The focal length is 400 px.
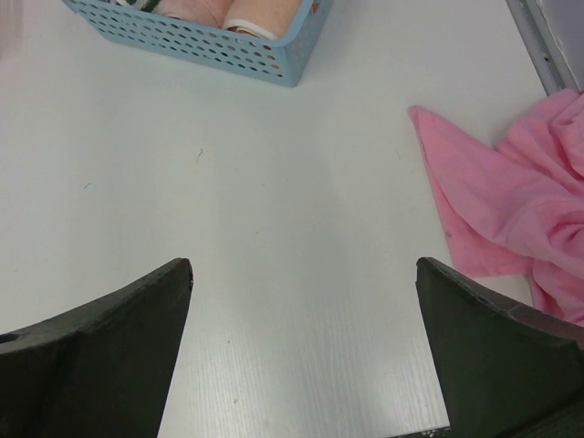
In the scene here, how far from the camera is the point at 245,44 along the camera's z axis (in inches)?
14.74

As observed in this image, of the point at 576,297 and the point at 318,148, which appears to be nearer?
the point at 576,297

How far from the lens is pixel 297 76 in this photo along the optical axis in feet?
1.381

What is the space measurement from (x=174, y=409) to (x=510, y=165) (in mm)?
379

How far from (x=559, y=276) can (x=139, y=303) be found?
314 mm

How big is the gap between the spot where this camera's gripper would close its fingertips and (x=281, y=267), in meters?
0.238

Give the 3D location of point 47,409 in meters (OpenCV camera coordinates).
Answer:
(-0.042, 0.033, 0.069)

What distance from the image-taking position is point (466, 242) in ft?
1.157

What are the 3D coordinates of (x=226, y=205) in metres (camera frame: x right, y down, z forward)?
(-0.067, -0.014, 0.412)

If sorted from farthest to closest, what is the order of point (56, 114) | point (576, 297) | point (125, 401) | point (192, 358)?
point (56, 114)
point (192, 358)
point (576, 297)
point (125, 401)

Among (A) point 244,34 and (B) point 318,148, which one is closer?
(A) point 244,34

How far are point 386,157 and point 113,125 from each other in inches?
12.31

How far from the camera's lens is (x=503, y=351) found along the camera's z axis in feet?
0.270

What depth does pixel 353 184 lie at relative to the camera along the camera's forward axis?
393 millimetres

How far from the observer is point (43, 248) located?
17.24 inches

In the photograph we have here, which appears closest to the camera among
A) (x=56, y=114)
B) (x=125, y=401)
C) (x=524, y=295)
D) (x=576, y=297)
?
(x=125, y=401)

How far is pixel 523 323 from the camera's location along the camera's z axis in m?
0.082

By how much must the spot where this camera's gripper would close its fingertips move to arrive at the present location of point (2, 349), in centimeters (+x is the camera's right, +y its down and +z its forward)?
(-5.3, 0.5, -8.2)

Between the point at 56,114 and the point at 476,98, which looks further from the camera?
the point at 56,114

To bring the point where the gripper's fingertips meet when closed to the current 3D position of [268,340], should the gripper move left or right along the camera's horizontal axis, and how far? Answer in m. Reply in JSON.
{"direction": "left", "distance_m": 0.025}

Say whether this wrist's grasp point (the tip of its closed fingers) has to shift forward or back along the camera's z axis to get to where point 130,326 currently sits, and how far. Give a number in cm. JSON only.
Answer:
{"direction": "back", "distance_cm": 5.0}

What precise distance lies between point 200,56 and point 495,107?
31.6cm

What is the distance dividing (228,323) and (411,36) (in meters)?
0.357

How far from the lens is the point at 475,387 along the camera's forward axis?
0.095m

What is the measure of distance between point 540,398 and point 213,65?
453 mm

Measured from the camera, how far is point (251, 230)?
1.312ft

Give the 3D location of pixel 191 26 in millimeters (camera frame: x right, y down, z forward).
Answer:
(-97, -185, 382)
